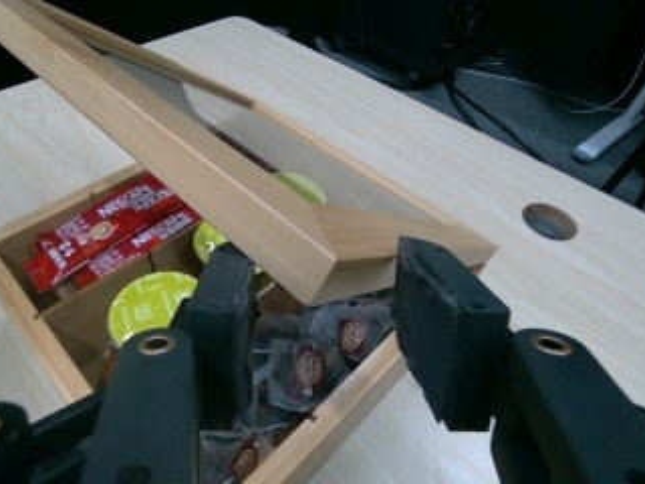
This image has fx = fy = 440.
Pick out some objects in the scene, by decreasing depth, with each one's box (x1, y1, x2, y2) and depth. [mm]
- red coffee stick packet: [73, 206, 200, 288], 282 mm
- red coffee stick packet: [24, 175, 183, 292], 267 mm

